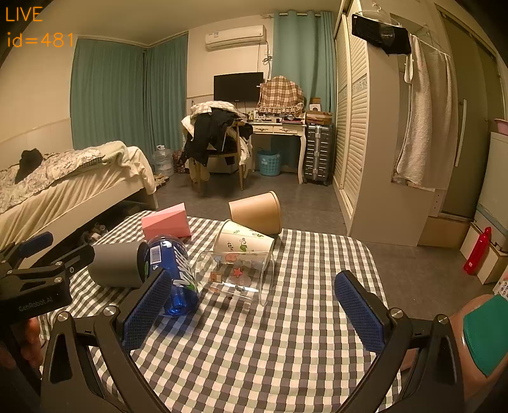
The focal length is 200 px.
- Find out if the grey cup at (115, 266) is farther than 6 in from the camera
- Yep
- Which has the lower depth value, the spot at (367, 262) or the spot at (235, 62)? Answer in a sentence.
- The spot at (367, 262) and the spot at (235, 62) differ in depth, and the closer of them is the spot at (367, 262).
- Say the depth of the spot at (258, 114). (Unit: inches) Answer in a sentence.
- The range from the camera to the spot at (258, 114) is 87.9 in.
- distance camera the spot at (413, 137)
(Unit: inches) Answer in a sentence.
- The distance from the camera to the spot at (413, 137) is 31.5 in.
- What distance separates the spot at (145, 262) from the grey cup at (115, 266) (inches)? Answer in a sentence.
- From the spot at (145, 262) to the grey cup at (115, 266) it is 1.9 in.
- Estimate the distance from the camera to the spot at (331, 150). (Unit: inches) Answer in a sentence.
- From the viewpoint of this photo, the spot at (331, 150) is 80.2 in away.
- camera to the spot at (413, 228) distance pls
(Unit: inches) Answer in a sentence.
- From where the picture was taken, the spot at (413, 228) is about 41.2 in away.
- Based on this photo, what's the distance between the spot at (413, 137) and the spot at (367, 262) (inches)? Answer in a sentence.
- Measured in 3D, the distance from the spot at (413, 137) to the spot at (367, 262) is 40.4 in.
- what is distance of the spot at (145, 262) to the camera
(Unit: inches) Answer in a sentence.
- From the lens, the spot at (145, 262) is about 9.2 in away.
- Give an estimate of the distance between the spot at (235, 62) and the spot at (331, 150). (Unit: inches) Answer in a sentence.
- Between the spot at (235, 62) and the spot at (331, 150), the distance is 71.8 in.
